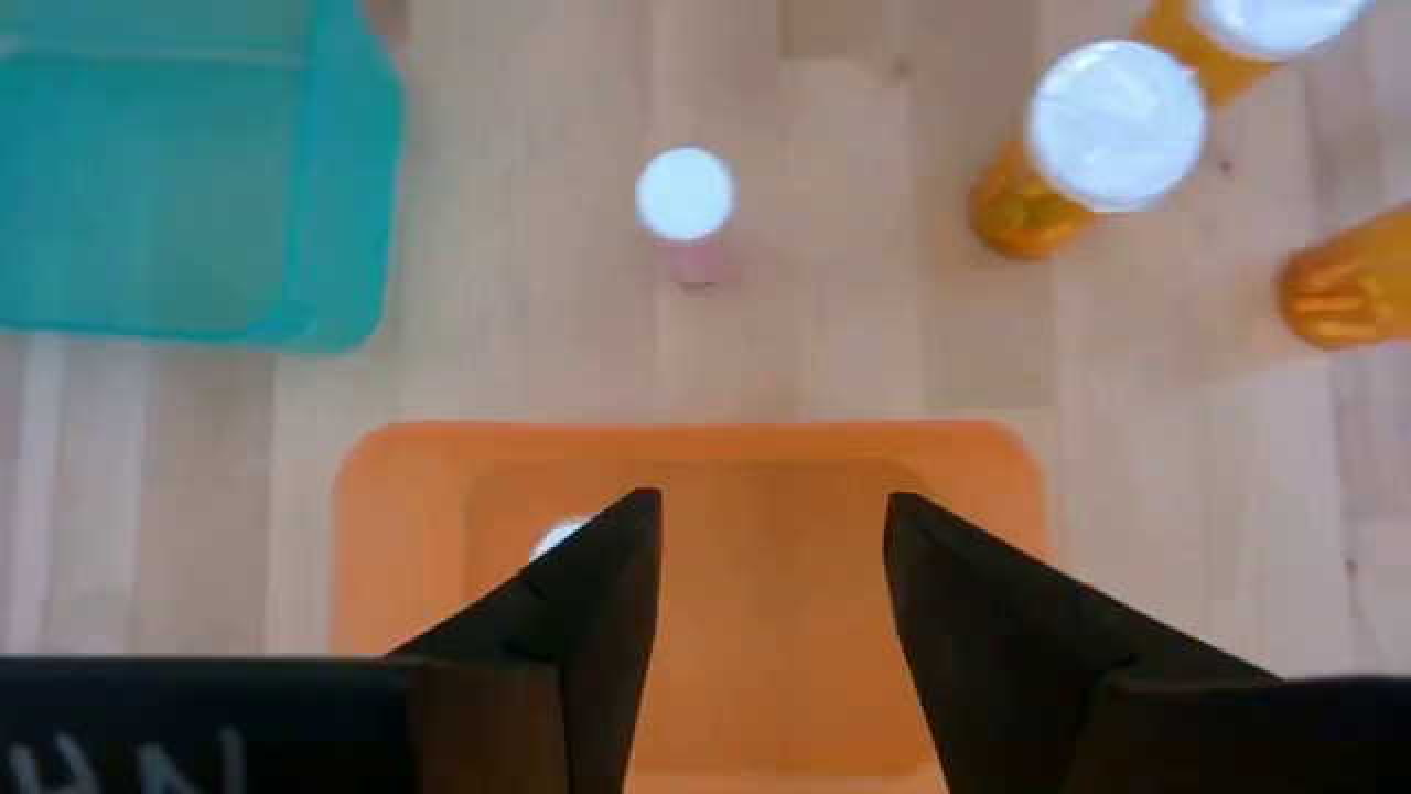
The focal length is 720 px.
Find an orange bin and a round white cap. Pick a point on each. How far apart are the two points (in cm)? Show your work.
Orange bin: at (781, 709), depth ≈ 24.6 cm
Round white cap: at (688, 184), depth ≈ 20.0 cm
Offset across the image ≈ 17.0 cm
Depth offset = 24.6 - 20.0 = 4.6 cm
Straight-line distance = √(offset across the image² + depth offset²) = √(17.0² + 4.6²) = 17.6 cm
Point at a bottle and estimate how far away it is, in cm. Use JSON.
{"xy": [1345, 285], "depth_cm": 23.1}
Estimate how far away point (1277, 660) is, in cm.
24.3
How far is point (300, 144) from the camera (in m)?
0.200
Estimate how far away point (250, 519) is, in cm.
25.8
